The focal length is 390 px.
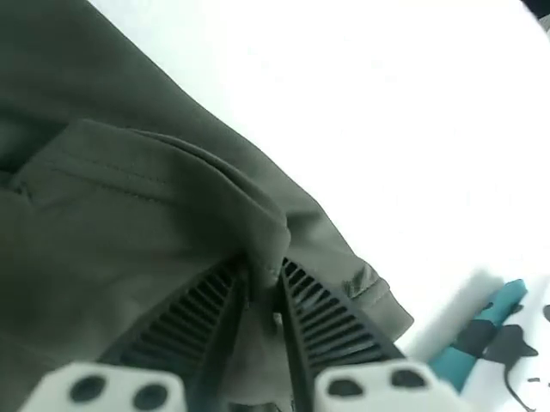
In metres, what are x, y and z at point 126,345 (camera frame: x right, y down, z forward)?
(-0.032, 0.032, 0.086)

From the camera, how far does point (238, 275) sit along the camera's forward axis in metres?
0.118

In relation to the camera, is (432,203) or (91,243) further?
(432,203)

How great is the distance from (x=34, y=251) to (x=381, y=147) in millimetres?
160

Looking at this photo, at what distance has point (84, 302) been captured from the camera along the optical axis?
13.8 cm

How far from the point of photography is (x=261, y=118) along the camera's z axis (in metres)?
0.187

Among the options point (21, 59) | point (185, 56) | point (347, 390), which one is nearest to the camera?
point (347, 390)

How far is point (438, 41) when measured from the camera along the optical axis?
0.686 ft

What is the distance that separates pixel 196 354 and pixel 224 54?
13.9cm

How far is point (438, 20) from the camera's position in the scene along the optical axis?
8.21 inches

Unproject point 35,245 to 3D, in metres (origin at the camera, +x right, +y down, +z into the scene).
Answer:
(-0.080, 0.015, 0.133)

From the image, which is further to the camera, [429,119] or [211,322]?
[429,119]

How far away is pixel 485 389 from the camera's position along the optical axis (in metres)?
0.175

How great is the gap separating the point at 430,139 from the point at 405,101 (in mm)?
25

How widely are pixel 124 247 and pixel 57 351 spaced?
0.145ft

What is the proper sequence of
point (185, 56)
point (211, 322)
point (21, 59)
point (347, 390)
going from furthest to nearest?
point (185, 56), point (21, 59), point (211, 322), point (347, 390)

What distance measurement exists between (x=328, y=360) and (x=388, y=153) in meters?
0.142

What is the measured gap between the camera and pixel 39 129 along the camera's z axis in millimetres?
134

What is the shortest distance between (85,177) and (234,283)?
0.066 m

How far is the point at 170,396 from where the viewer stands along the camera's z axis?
0.071 m

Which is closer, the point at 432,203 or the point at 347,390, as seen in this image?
the point at 347,390

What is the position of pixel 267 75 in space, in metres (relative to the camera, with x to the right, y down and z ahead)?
(-0.001, -0.060, 0.187)

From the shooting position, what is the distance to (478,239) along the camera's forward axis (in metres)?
0.219
